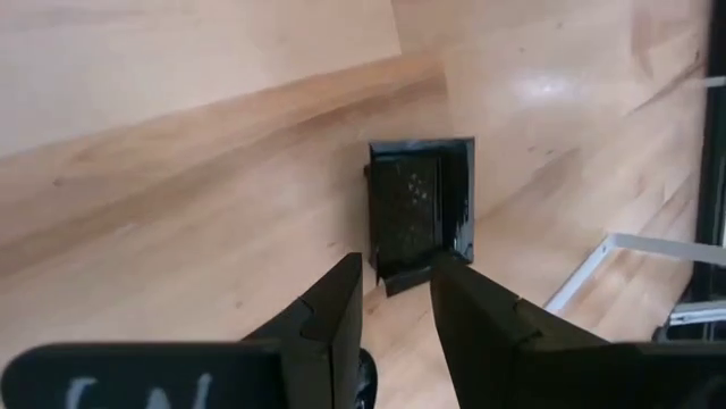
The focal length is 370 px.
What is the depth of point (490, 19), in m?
0.190
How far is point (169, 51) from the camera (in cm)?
10.3
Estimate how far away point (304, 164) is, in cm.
13.5
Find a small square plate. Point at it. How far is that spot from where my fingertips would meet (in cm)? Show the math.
Where the fingertips would meet: pixel (400, 272), depth ≈ 11.0 cm
Small square plate: pixel (420, 210), depth ≈ 16.3 cm
Forward = object depth - fingertip depth = 16.3 - 11.0 = 5.3 cm
Right of the fingertips ≈ 1.4 cm
Down from the fingertips ≈ -1.8 cm
Straight-line distance = √(forward² + right² + down²) = √(5.3² + 1.4² + (-1.8)²) = 5.8 cm
